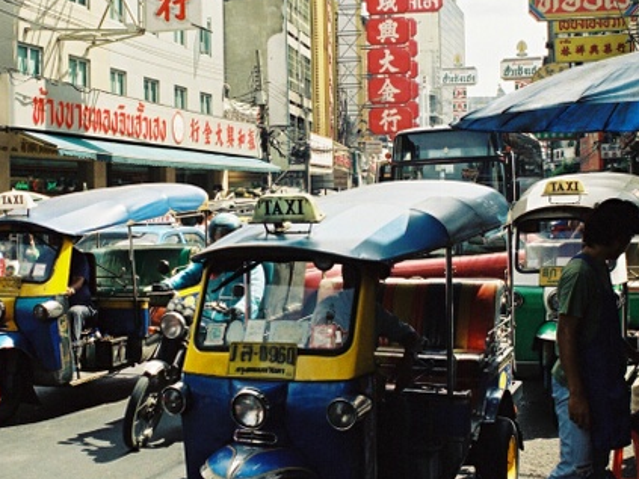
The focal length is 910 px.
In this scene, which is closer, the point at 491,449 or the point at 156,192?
the point at 491,449

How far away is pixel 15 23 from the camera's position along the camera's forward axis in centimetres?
2383

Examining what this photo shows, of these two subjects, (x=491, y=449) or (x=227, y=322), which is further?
(x=491, y=449)

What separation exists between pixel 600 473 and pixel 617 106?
3.26 metres

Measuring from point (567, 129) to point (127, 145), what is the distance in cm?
2156

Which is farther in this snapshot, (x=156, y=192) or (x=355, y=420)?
(x=156, y=192)

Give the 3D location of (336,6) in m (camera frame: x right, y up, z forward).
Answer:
(1.10, 15.61, 61.01)

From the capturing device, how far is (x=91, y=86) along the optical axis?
27.1 m

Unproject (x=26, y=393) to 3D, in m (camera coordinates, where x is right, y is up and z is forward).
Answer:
(-2.91, -1.53, 9.02)

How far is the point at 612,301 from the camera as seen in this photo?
4.95 metres

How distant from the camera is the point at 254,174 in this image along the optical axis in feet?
149

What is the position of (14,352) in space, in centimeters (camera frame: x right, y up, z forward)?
(-300, -111, 888)

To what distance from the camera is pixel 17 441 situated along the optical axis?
27.0 feet

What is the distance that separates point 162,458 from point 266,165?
2921 centimetres

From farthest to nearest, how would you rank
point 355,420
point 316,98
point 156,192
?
point 316,98
point 156,192
point 355,420

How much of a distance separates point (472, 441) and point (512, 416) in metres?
0.86

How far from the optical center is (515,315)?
935cm

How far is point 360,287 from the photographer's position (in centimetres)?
495

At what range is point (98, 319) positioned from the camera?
9.86m

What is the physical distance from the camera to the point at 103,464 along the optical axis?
7.45 m

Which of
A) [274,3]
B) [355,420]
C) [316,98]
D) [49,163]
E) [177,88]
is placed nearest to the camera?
[355,420]

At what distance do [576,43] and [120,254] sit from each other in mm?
20518

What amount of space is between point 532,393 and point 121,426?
450 cm
